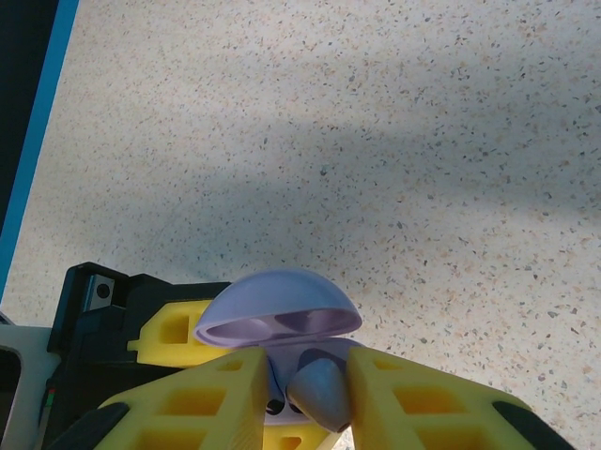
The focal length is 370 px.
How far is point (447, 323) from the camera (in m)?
0.222
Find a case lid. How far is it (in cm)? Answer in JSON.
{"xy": [283, 305], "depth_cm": 9.3}
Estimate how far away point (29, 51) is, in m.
0.549
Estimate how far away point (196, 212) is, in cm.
34.2
